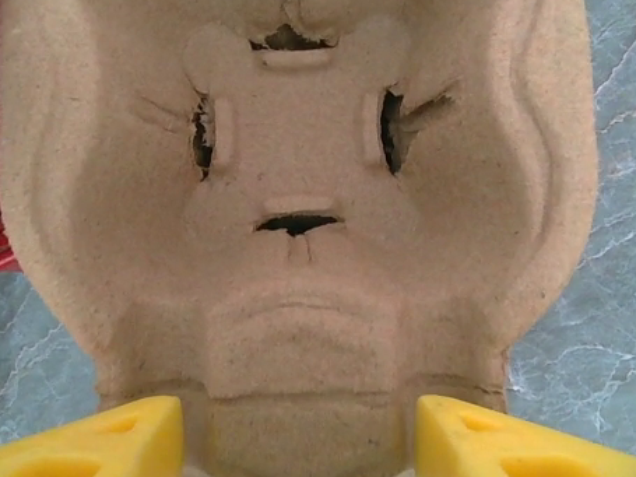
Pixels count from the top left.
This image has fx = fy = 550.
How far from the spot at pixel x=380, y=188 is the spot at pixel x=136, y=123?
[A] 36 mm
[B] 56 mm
B
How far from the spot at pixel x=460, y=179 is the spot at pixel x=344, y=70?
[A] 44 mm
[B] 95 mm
A
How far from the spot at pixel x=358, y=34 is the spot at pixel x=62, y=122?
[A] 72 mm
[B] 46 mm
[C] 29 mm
A
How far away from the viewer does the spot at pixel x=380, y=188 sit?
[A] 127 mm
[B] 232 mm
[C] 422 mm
A
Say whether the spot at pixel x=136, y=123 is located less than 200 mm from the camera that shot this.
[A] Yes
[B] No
A
